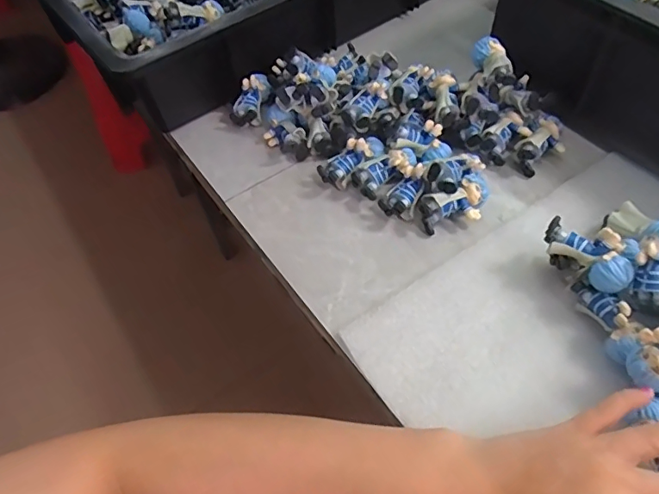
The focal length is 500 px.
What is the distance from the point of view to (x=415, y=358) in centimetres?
34.5

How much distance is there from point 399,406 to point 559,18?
35.4 centimetres

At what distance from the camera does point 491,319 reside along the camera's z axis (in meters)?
0.358

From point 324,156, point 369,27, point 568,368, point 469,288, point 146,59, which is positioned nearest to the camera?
point 568,368

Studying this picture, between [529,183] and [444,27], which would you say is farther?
[444,27]

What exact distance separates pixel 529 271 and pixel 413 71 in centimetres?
21.4

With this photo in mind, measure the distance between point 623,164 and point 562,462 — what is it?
11.76 inches

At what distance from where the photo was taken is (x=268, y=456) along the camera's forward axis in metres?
0.275

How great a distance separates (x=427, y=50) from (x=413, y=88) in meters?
0.196

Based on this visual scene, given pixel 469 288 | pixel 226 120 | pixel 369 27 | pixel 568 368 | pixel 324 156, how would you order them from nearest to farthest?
pixel 568 368
pixel 469 288
pixel 324 156
pixel 226 120
pixel 369 27

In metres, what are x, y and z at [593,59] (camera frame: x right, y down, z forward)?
(0.225, -0.160, 0.418)

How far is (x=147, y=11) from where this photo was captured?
55.8cm

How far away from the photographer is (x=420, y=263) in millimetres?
395

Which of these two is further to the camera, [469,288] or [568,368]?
[469,288]

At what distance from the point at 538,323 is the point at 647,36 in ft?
0.802

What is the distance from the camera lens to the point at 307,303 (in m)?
0.380

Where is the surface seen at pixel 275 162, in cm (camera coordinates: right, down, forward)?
(-5.1, -8.0, 47.2)

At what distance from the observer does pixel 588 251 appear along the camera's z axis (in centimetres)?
34.3

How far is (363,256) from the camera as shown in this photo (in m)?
0.406

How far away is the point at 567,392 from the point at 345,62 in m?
0.383

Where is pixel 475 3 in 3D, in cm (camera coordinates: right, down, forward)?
(18.7, -31.3, 63.5)

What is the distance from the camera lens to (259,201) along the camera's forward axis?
0.445 m

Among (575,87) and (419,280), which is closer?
(419,280)
